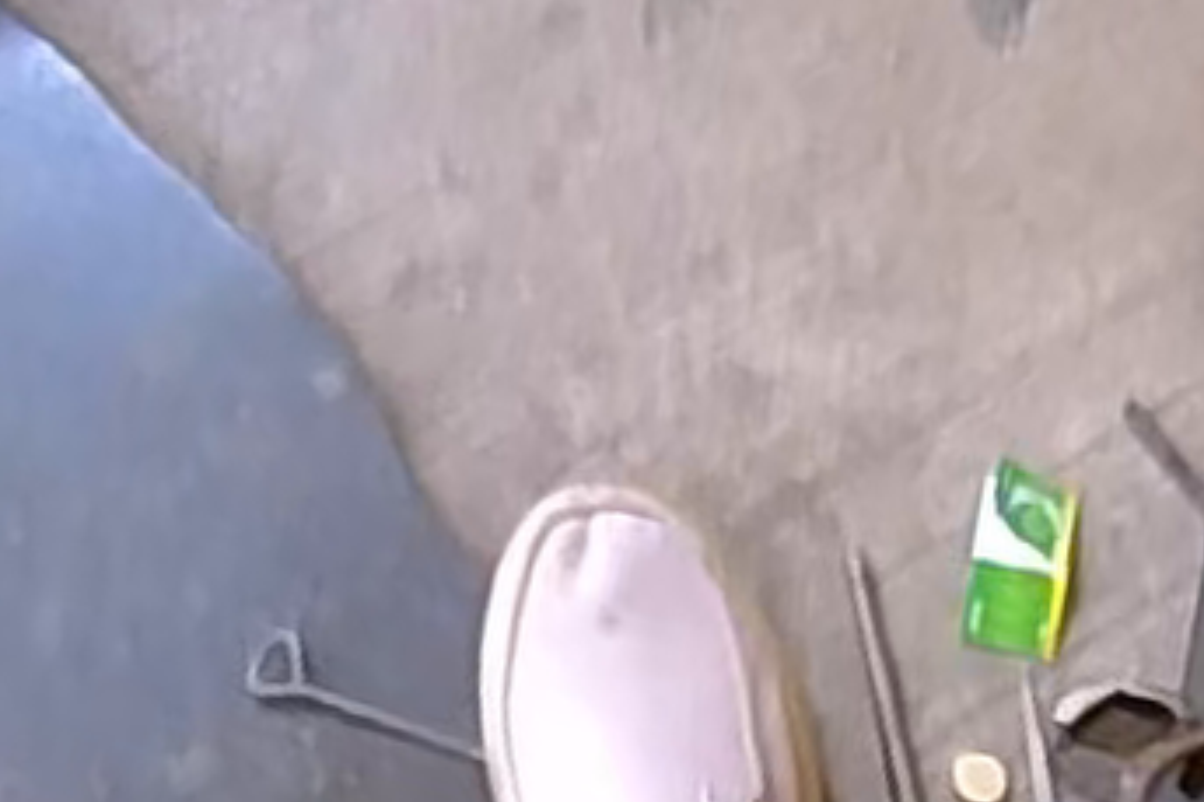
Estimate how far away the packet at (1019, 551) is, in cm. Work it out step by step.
Edges: (1036, 470), (1008, 661)
Actual size: about 6.6 cm
Size in the image = sqrt((1036 - 1008)^2 + (661 - 470)^2) = 193 px
Focal length: about 2330 px
Distance = focal length * actual size / size in the image = 2330 * 6.6 / 193 = 79.7 cm
